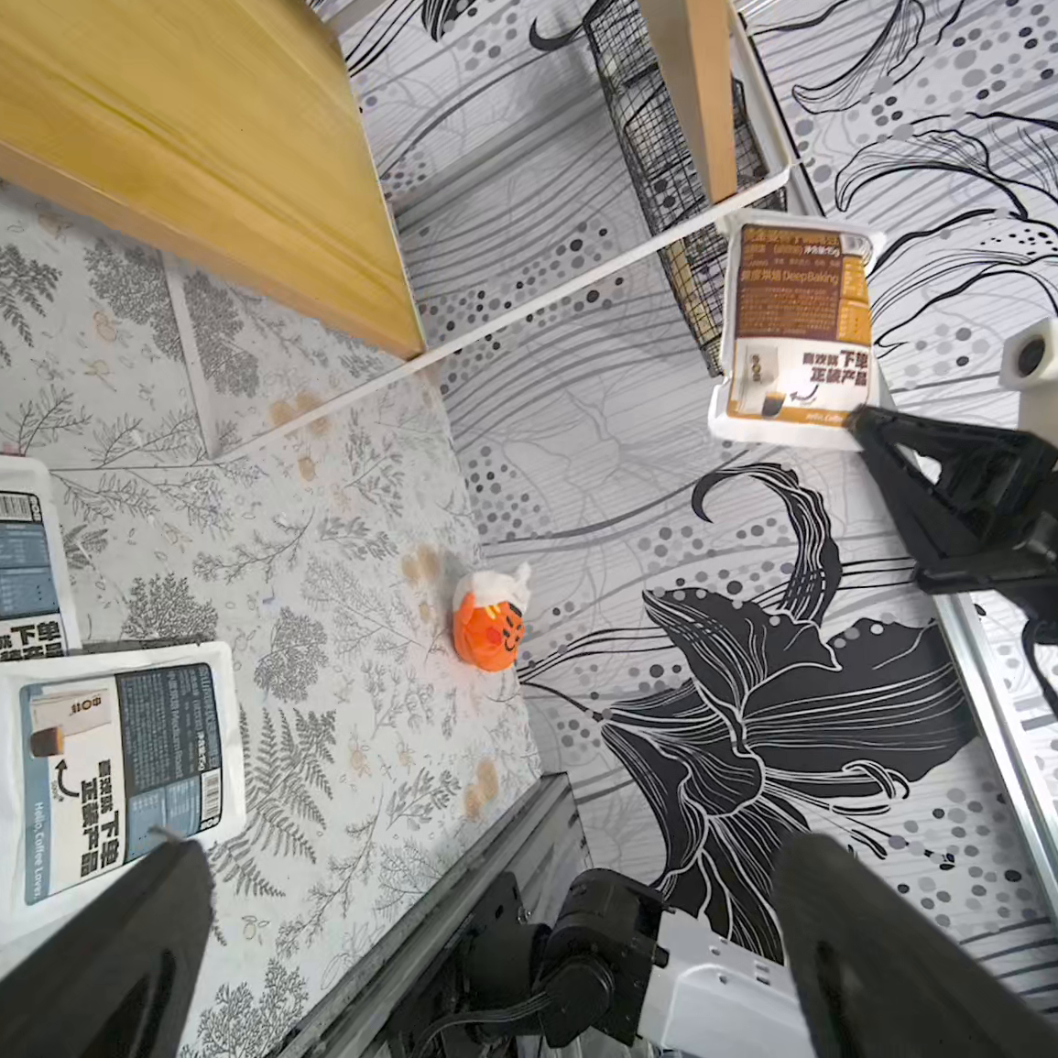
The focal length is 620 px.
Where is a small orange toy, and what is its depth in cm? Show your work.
Position in the image: (494, 594)
Endpoints: (456, 611), (522, 619)
Span in the image = √((522 - 456)² + (619 - 611)²) = 66 px
True span ≈ 6.6 cm
Depth = focal length · true span / span in the image = 620 · 6.6 / 66 = 62.0 cm
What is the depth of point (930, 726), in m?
0.624
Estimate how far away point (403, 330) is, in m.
0.335
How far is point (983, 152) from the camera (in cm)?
62.8
